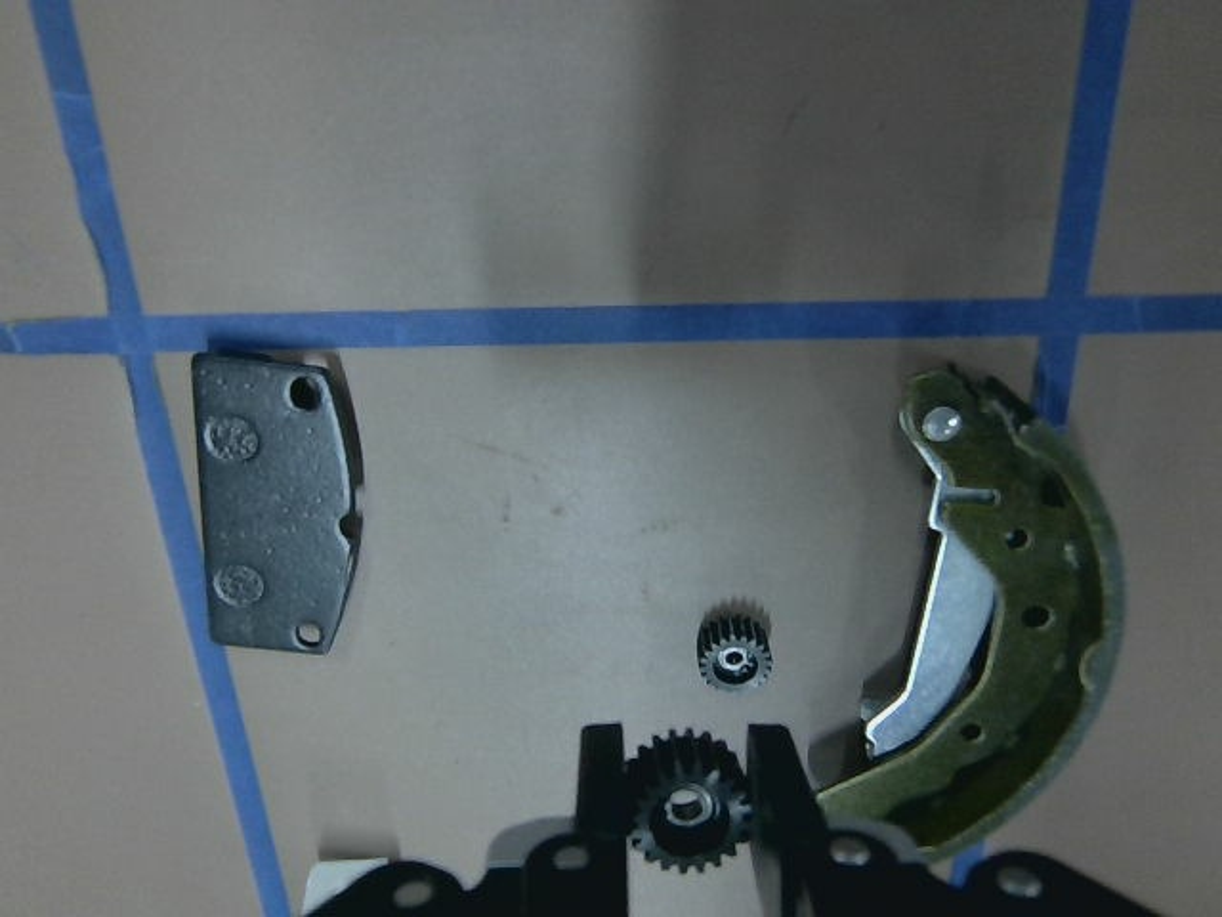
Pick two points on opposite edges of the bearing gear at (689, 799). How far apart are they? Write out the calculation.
True size ≈ 2.2 cm
Endpoints: (685, 730), (693, 865)
Size in pixels = √((693 − 685)² + (865 − 730)²) = 135 px
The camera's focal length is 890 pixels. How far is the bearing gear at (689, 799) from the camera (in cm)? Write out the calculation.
Depth = focal length × true size / size in pixels = 890 × 2.2 / 135 = 14.5 cm
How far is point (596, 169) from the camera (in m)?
0.219
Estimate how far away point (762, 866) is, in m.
0.134
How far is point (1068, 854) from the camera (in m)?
0.305
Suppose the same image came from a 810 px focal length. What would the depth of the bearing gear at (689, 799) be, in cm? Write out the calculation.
Depth = focal length × true size / size in pixels = 810 × 2.2 / 135 = 13.2 cm
